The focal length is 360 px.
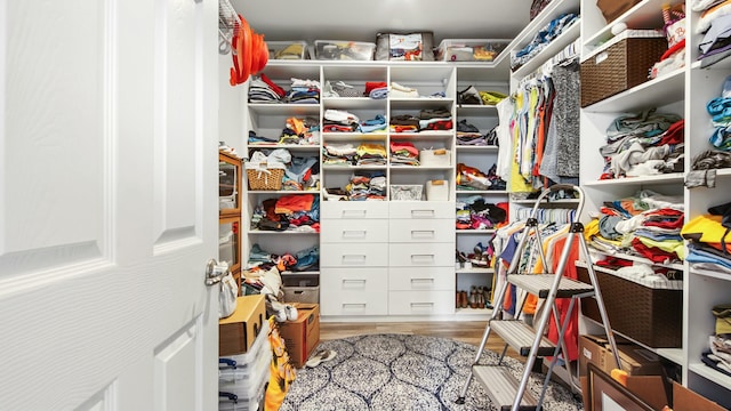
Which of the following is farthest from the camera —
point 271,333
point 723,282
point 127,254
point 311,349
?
point 311,349

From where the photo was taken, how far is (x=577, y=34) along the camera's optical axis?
199cm

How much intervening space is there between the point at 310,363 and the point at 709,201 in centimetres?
201

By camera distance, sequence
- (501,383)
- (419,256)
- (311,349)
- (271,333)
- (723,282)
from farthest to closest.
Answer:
(419,256), (311,349), (271,333), (501,383), (723,282)

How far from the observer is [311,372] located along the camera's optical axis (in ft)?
6.77

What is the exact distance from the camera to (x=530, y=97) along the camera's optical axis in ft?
7.55

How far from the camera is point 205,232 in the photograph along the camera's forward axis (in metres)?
0.82

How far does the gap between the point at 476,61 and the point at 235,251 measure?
2435 millimetres

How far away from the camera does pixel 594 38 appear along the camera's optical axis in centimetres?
178

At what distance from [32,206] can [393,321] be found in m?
2.83

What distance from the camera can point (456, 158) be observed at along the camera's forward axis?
3.11m

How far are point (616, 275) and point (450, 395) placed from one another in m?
0.97

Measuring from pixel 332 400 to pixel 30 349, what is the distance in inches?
64.9

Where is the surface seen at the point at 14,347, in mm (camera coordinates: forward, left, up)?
(352, 345, -140)

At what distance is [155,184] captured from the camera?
2.04 ft

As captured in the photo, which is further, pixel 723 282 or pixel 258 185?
pixel 258 185

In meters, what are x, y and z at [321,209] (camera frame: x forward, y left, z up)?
(2.95, 0.36, -0.03)

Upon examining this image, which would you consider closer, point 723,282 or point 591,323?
point 723,282

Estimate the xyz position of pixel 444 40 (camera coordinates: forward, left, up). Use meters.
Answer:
(2.98, -0.66, 1.37)

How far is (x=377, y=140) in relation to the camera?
319 cm

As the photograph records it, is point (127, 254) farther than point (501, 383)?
No

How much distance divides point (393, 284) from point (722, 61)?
233 cm

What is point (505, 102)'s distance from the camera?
2.70 meters
